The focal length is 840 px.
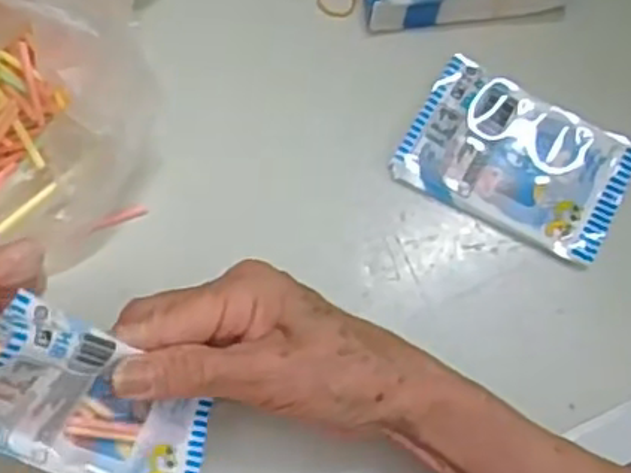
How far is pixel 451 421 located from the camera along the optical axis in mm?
336

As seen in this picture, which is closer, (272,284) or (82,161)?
(272,284)

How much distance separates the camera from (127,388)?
31.0 centimetres

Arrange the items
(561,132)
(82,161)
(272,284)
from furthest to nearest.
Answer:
(561,132) → (82,161) → (272,284)

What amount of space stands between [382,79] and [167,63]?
0.390 feet

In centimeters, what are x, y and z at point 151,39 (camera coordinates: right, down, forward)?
(-8.9, -10.6, 46.2)

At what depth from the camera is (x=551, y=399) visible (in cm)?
39.7

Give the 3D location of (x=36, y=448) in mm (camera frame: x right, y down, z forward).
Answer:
(-102, 77, 306)

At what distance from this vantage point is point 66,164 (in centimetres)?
39.8

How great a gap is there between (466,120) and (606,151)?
0.233 feet

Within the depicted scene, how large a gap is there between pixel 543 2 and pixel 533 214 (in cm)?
11.3

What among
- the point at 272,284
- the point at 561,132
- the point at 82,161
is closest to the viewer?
the point at 272,284

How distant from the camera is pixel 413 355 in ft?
1.10

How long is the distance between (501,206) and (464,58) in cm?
8.1

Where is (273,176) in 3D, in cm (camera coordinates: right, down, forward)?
(-2.2, -3.2, 45.7)

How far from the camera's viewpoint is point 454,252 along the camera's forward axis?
0.41 meters

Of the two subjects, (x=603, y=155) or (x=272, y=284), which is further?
(x=603, y=155)

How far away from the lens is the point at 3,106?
406 millimetres

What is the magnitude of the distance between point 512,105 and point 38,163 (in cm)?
23.7

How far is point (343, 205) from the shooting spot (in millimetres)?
441

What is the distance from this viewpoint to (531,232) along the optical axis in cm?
41.2

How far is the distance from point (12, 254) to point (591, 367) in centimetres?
26.5
